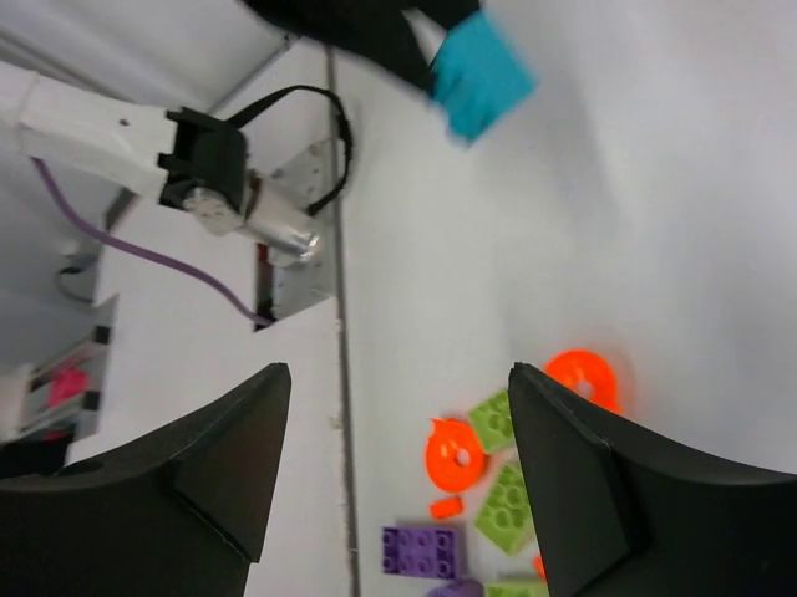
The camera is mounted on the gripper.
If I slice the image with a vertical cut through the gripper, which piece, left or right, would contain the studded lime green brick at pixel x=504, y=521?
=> Right.
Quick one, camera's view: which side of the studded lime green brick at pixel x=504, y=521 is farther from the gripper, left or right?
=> Right.
